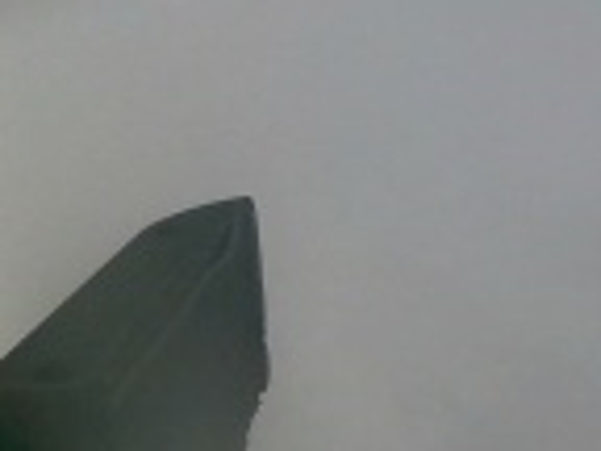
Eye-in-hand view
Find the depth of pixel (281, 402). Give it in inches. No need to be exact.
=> 7 inches
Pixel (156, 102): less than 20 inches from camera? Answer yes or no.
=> yes
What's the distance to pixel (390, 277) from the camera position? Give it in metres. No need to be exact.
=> 0.20 metres
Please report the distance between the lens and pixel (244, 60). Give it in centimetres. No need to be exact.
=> 27 centimetres
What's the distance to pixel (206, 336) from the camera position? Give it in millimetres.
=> 85 millimetres
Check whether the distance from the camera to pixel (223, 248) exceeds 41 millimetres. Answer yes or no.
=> yes
